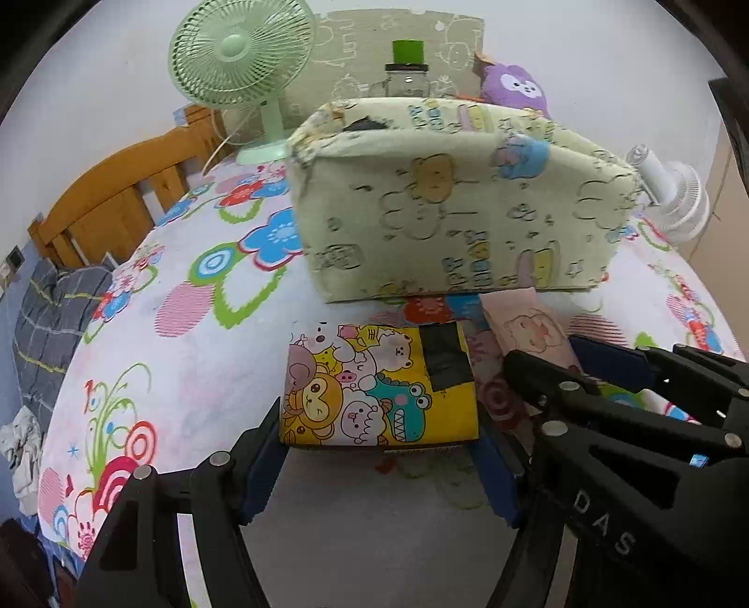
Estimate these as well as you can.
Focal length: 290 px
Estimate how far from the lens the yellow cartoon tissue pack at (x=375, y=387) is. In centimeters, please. 10.3
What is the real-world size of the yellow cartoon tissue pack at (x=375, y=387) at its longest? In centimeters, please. 7.1
